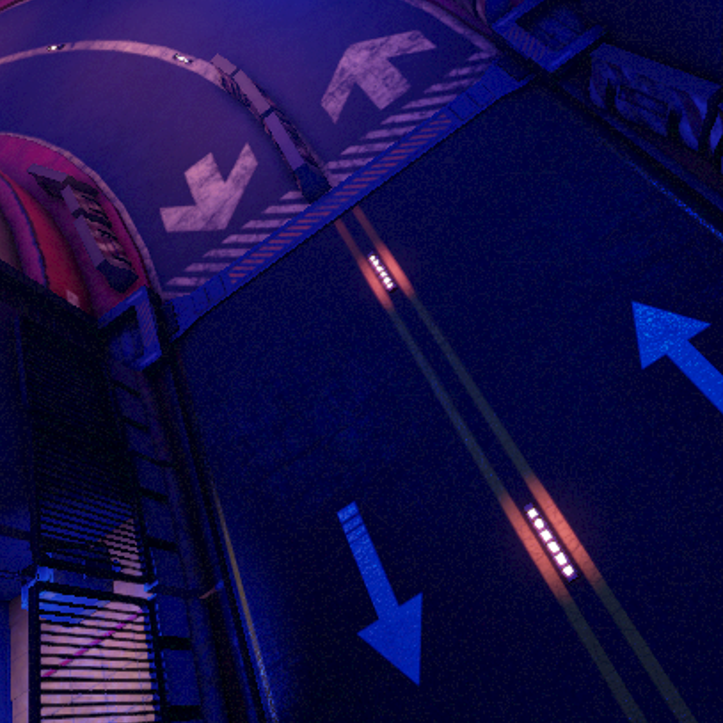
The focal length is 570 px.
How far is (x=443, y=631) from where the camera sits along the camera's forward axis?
7.44m

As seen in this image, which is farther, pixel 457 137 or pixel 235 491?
pixel 457 137

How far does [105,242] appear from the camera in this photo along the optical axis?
51.9ft

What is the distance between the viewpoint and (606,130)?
10.4m

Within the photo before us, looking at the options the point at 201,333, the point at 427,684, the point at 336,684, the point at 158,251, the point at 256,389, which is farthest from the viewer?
the point at 158,251

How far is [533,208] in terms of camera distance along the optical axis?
33.9 ft

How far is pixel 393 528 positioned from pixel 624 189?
6.92m

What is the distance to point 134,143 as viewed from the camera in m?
19.4

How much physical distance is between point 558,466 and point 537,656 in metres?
2.57

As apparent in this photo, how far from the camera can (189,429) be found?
38.7 feet

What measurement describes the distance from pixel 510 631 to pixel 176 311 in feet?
33.6

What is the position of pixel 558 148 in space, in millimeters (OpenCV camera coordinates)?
(3777, -3975, 10764)

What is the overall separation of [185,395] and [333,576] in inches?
219

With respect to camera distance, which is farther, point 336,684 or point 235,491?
point 235,491

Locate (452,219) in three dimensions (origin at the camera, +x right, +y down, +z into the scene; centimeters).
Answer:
(183, -270, 1121)

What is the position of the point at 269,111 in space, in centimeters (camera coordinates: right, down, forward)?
(-208, -591, 1474)

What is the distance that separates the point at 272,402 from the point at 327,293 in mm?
2480

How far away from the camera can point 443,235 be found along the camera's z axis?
1112 cm

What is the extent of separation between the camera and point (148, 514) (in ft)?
31.6

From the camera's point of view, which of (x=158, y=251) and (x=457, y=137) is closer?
(x=457, y=137)

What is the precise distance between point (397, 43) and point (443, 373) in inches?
389

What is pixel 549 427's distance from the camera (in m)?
8.14

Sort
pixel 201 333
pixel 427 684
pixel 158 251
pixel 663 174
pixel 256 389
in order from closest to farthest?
pixel 427 684, pixel 663 174, pixel 256 389, pixel 201 333, pixel 158 251
